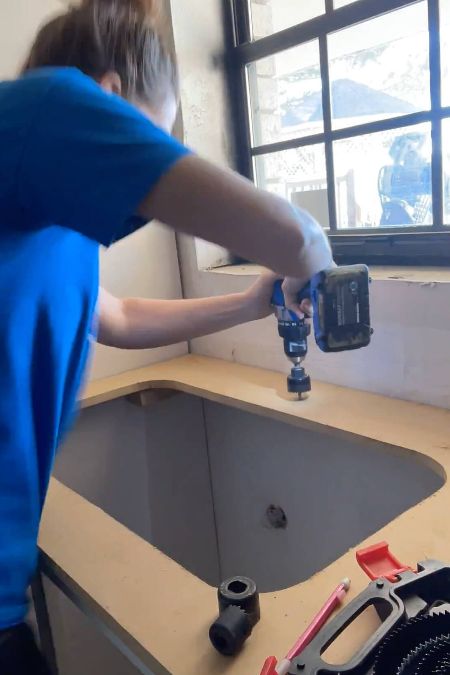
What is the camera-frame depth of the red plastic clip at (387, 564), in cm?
62.5
